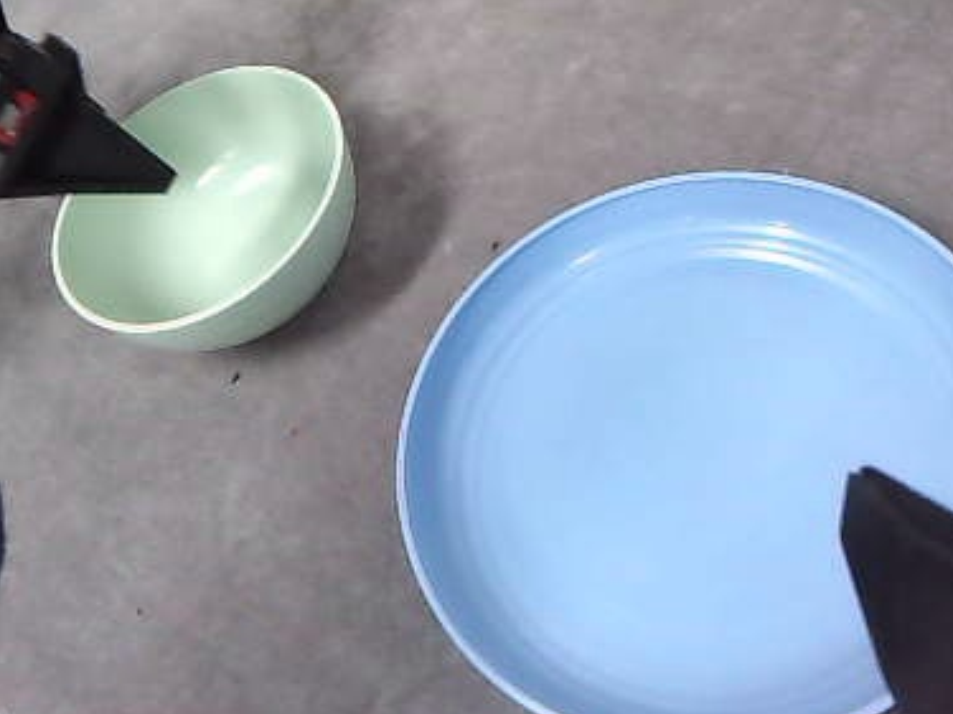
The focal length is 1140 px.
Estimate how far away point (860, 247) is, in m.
0.386
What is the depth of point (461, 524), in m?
0.385
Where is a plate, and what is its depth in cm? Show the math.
Position in the image: (720, 453)
Endpoints: (514, 698), (908, 219)
Size in the image = √((908 − 514)² + (698 − 219)²) = 620 px
Physical size ≈ 19.5 cm
Distance from the camera = focal length × physical size ÷ size in the image = 1140 × 19.5 ÷ 620 = 35.9 cm
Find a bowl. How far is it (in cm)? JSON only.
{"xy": [214, 212], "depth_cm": 52.7}
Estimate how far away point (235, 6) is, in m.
0.626
